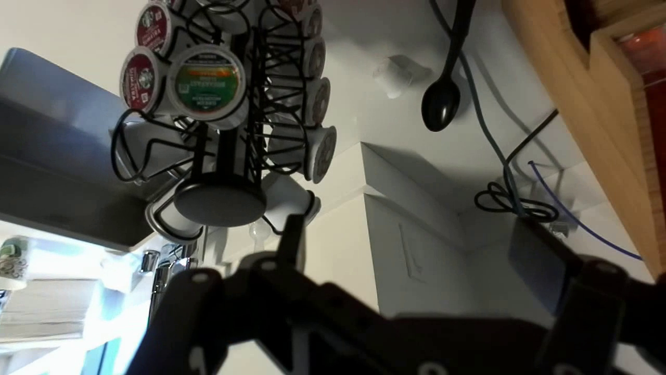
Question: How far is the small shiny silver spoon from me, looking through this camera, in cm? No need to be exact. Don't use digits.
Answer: no small shiny silver spoon in view

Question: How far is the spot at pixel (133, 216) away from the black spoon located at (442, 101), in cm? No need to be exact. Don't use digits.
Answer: ninety-four centimetres

